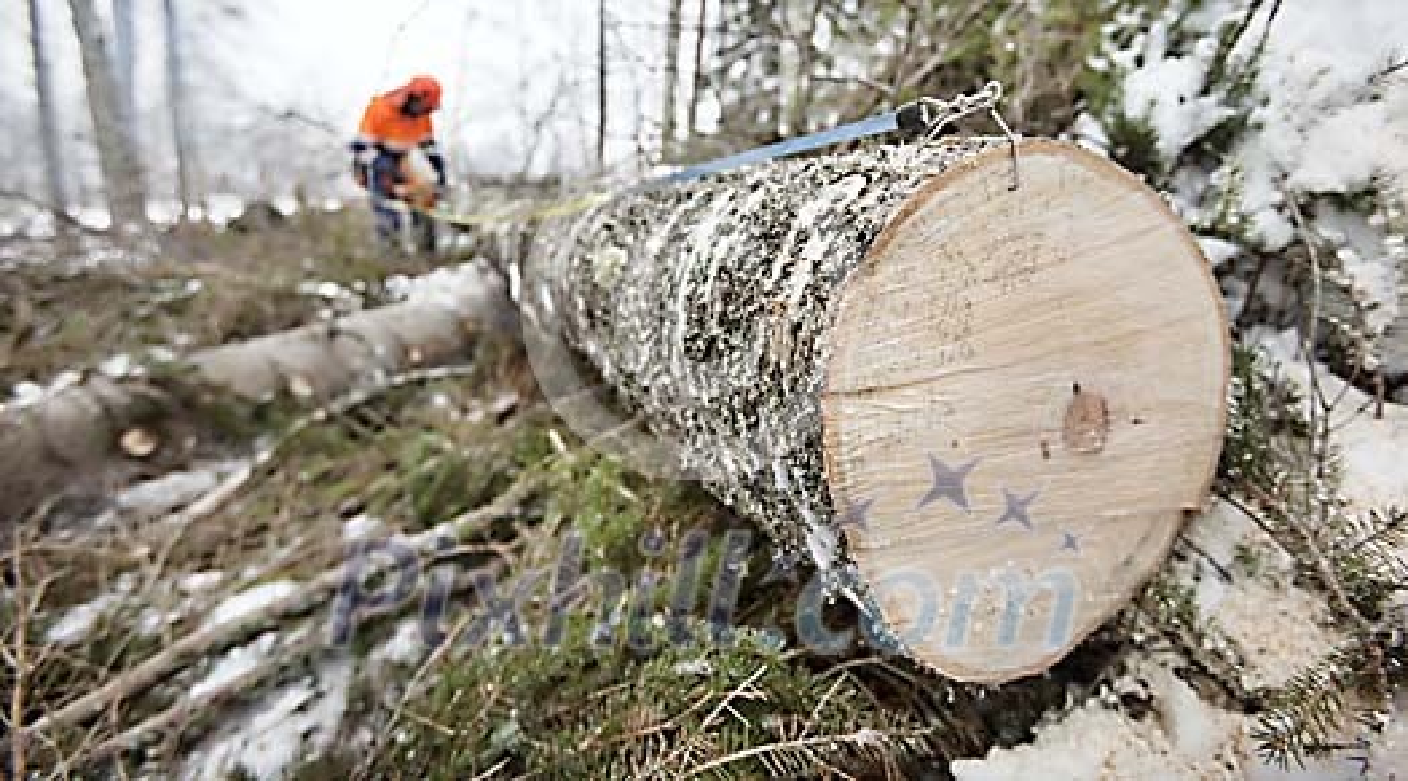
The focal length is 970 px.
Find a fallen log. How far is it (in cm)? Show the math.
Pixel: (907, 377)
Edge pixels: (505, 264), (1213, 462)
Apparent size = √((1213 - 505)² + (462 - 264)²) = 735 px
Physical size ≈ 63.1 cm
Depth = focal length · physical size / apparent size = 970 · 63.1 / 735 = 83.3 cm
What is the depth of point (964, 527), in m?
0.814
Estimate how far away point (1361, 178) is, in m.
0.980
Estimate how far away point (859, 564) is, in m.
0.787
